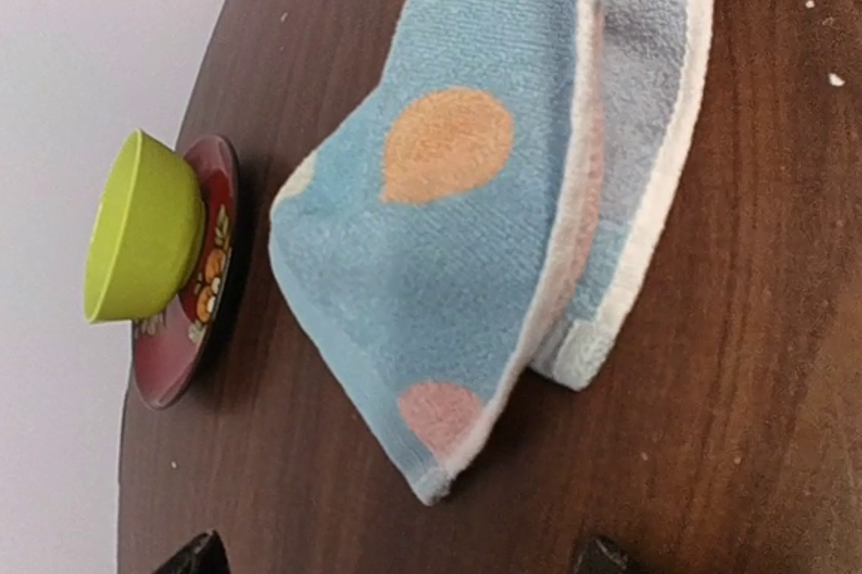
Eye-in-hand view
Which lateral side of the yellow bowl at [148, 230], as seen in the photo, are the fingertips on? Right.
Which way does the red flowered plate at [170, 337] have to go in the picture to reach the yellow bowl at [148, 230]? Up or down? Up.
In the frame, is the red flowered plate at [170, 337] left or right of the gripper jaws? Left.
Will the fingertips stop short of the red flowered plate at [170, 337] if the gripper is pushed forward 80 millimetres? Yes.
